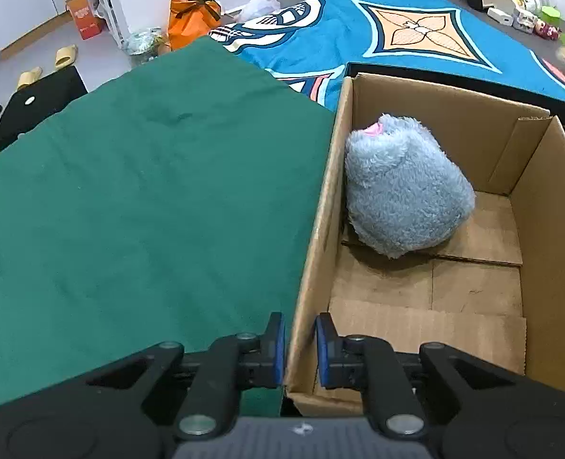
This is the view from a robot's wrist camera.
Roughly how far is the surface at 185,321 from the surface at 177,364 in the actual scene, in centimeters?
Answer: 15.2
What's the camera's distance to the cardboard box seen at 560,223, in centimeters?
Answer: 16.7
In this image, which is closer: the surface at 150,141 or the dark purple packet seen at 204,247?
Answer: Not found
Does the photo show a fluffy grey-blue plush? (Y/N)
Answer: Y
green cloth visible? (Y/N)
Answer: Y
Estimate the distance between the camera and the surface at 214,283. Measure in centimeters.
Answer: 24.6
